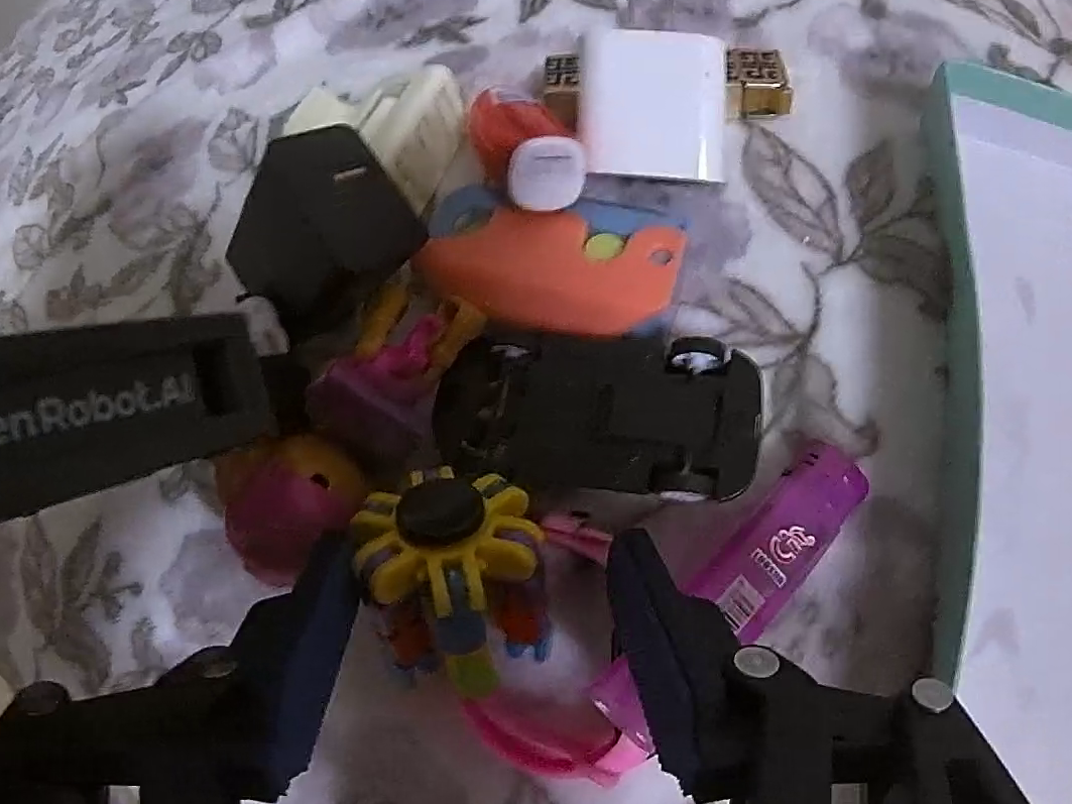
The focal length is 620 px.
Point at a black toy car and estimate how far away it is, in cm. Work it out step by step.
Position in the image: (626, 415)
Edge pixels: (434, 411), (761, 421)
Size in the image = √((761 - 434)² + (421 - 411)²) = 327 px
Real size ≈ 7.4 cm
Distance from the camera = focal length · real size / size in the image = 620 · 7.4 / 327 = 14.0 cm
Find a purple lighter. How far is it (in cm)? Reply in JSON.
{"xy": [778, 546], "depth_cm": 11.7}
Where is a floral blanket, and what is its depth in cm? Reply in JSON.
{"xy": [83, 191], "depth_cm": 26.5}
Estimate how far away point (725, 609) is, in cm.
11.1
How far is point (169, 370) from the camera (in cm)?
7.6
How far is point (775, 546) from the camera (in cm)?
11.7
